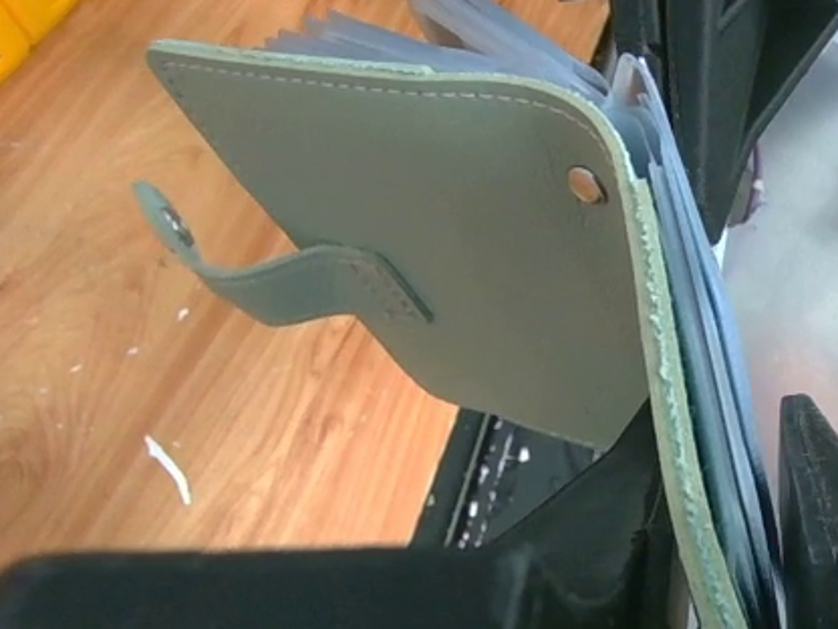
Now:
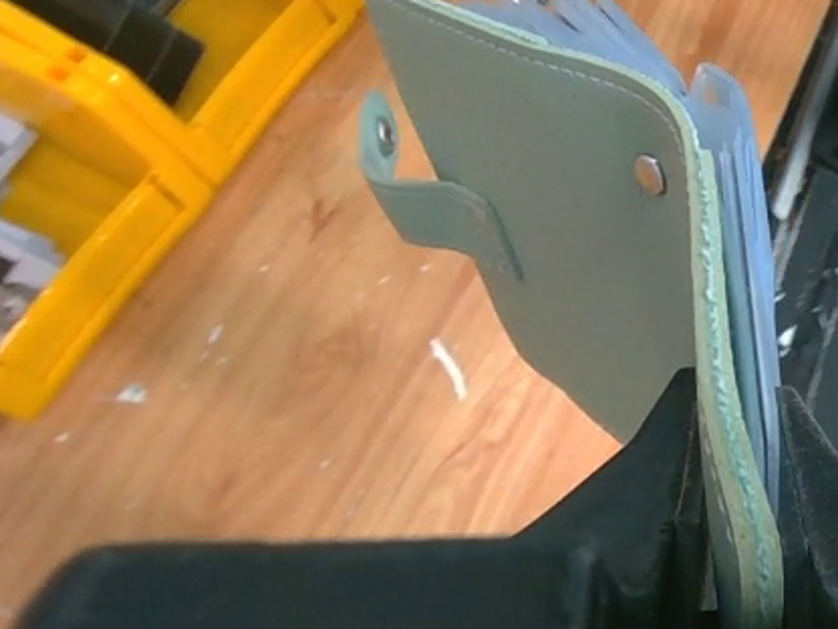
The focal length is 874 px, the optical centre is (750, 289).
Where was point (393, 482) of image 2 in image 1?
hidden
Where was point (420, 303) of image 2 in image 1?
[126, 393]
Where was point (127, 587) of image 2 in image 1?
on the gripper
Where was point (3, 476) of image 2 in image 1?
out of view
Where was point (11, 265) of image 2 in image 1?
out of view
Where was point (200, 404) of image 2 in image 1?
out of view
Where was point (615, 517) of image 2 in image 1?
on the gripper
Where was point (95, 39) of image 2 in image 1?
out of view
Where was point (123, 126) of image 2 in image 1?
out of view
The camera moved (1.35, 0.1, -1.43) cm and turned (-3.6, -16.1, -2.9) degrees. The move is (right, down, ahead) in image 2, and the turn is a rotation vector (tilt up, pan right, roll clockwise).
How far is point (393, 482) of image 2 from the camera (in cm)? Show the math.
Match in image 1: hidden, so can't triangulate
Depth by eye ≈ 41.9 cm
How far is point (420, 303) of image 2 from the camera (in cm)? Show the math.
Match in image 1: (126, 393)
Lens distortion: too large to triangulate
Depth by eye ≈ 44.9 cm
